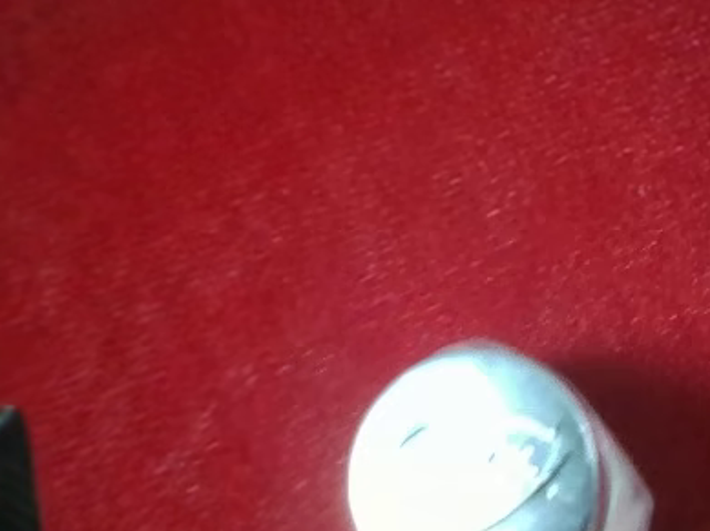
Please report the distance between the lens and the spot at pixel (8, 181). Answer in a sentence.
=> The distance between the lens and the spot at pixel (8, 181) is 25.5 centimetres.
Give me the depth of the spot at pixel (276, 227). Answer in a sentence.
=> The distance between the lens and the spot at pixel (276, 227) is 24.0 centimetres.
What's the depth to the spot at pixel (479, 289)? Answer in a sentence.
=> Along the camera's viewing axis, the spot at pixel (479, 289) is 22.8 centimetres out.
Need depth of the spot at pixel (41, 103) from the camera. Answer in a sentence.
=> The estimated depth of the spot at pixel (41, 103) from the camera is 25.9 centimetres.
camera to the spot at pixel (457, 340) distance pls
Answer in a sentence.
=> The z-distance from the camera to the spot at pixel (457, 340) is 22.6 centimetres.
